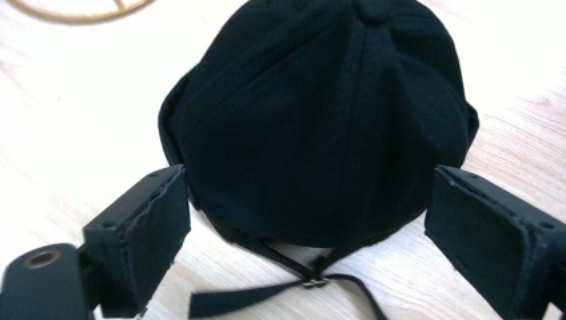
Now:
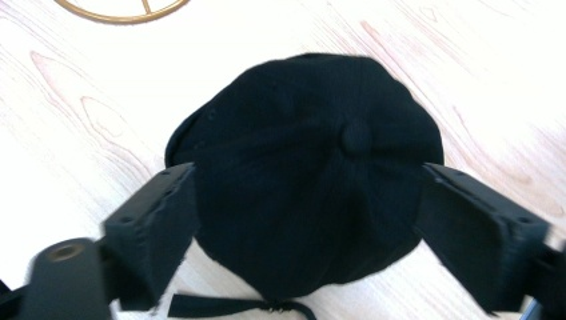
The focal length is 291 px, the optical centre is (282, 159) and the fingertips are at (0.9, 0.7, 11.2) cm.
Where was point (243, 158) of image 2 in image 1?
[248, 72]
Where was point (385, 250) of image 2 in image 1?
[434, 152]
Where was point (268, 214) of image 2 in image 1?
[290, 142]
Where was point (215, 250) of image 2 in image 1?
[234, 222]
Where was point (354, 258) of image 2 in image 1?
[401, 172]
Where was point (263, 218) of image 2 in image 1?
[285, 149]
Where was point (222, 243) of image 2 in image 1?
[241, 209]
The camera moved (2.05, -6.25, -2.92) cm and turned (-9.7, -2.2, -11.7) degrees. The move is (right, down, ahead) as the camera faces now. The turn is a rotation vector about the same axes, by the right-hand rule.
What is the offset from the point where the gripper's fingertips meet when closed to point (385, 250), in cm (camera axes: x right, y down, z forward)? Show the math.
Same point in image 1: (434, 152)
Lens distortion: small
With the camera's turn undone = (434, 152) rotated by (9.7, 2.2, 11.7) degrees = (453, 135)
Disparity in y = 135 - 250 = -115 px
Pixels from centre = 135 - 159 = -24 px
Depth = (focal length * move down - pixels from centre * move ahead) / disparity = (291 * (-6.25) - (-24) * (-2.92)) / (-115) = (-1818.75 - 70.08) / (-115) = -1888.83 / (-115) = 16.4 cm
Right of the camera = (x - centre x) * depth / focal length = (385 - 282) * 16.4 / 291 = 5.8 cm
Down from the camera = (y - centre y) * depth / focal length = (250 - 159) * 16.4 / 291 = 5.1 cm
From the fingertips = (right, down, depth) - fingertips = (5.8, 5.1, 16.4) - (0.9, 0.7, 11.2) = (4.9, 4.4, 5.2) cm
Between the fingers? no
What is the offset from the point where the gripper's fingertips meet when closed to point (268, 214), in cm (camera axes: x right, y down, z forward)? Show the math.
Same point in image 1: (290, 142)
Lens distortion: small
With the camera's turn undone = (290, 142) rotated by (9.7, 2.2, 11.7) degrees = (310, 95)
Disparity in y = 95 - 214 = -119 px
Pixels from centre = 95 - 159 = -64 px
Depth = (focal length * move down - pixels from centre * move ahead) / disparity = (291 * (-6.25) - (-64) * (-2.92)) / (-119) = (-1818.75 - 186.88) / (-119) = -2005.63 / (-119) = 16.9 cm
Right of the camera = (x - centre x) * depth / focal length = (268 - 282) * 16.9 / 291 = -0.8 cm
Down from the camera = (y - centre y) * depth / focal length = (214 - 159) * 16.9 / 291 = 3.2 cm
From the fingertips = (right, down, depth) - fingertips = (-0.8, 3.2, 16.9) - (0.9, 0.7, 11.2) = (-1.7, 2.5, 5.7) cm
Between the fingers? no
